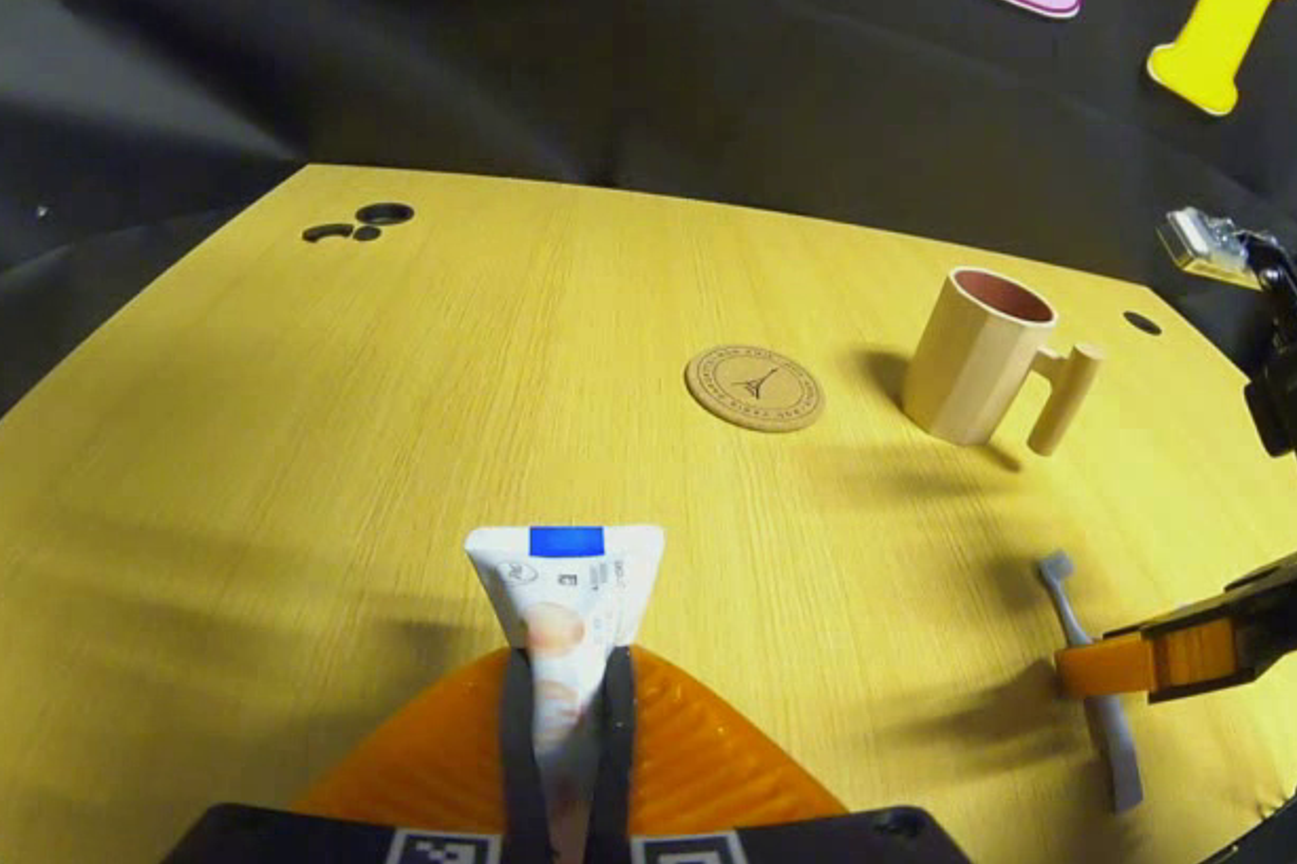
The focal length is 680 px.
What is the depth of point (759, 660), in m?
0.25
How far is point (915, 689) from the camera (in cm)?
23.8
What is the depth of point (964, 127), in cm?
57.0
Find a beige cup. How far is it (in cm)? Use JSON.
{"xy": [976, 358], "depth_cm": 35.3}
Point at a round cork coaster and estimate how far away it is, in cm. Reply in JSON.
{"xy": [742, 379], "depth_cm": 43.0}
